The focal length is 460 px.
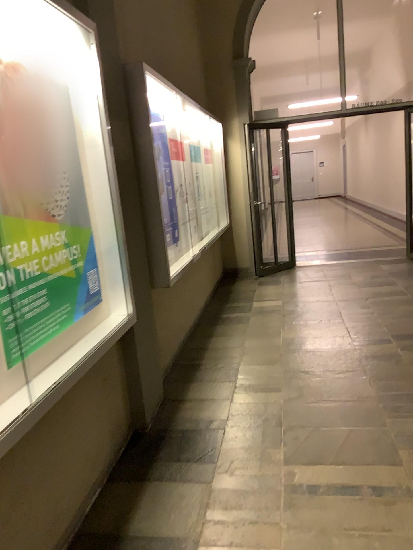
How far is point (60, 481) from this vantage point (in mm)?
1867

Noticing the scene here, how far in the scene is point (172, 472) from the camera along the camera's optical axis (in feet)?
7.58

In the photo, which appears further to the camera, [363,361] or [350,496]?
[363,361]

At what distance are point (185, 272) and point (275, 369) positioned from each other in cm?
124

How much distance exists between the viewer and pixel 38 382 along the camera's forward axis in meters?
1.59

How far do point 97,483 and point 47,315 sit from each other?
3.12 feet

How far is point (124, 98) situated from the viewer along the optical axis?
106 inches

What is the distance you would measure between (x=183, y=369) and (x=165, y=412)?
67cm

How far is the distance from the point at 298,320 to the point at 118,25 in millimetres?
2964

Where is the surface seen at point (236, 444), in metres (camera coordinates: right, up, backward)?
(0.17, -0.96, -2.50)

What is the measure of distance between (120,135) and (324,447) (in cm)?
203

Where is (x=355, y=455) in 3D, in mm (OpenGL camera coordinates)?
(750, -938, -2293)

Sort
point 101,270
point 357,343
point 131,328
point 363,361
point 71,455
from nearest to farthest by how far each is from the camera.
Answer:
point 71,455
point 101,270
point 131,328
point 363,361
point 357,343

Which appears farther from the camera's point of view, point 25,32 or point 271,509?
point 271,509

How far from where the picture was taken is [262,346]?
3.90m

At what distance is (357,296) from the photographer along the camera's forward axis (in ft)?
16.2

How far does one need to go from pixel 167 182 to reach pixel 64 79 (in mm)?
1788

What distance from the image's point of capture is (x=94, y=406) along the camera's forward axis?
224cm

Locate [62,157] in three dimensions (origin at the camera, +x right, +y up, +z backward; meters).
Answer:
(-0.62, 0.49, -1.98)

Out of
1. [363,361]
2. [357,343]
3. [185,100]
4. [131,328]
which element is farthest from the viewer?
[185,100]

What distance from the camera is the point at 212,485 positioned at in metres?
2.18

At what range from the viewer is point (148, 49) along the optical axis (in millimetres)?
3635

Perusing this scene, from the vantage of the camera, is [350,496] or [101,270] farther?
[101,270]
